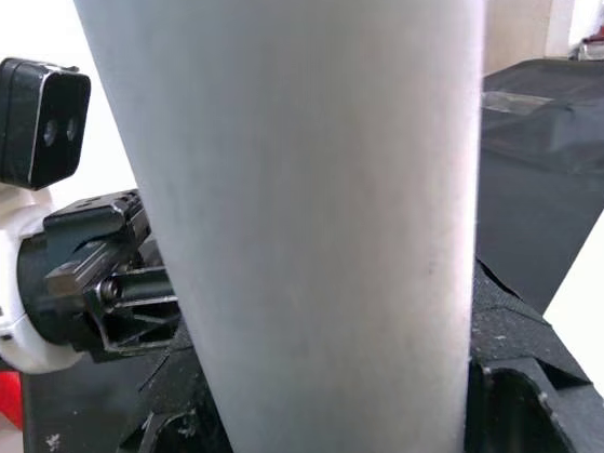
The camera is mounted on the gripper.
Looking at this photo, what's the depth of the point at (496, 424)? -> 6.2 cm
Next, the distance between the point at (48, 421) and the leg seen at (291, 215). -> 28.4 cm
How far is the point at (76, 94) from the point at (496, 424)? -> 16.5 cm
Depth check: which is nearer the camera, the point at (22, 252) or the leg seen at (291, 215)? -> the leg seen at (291, 215)
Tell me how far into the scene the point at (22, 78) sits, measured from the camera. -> 13.6 cm
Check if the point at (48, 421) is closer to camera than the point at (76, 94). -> no
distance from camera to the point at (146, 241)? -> 16.6 cm
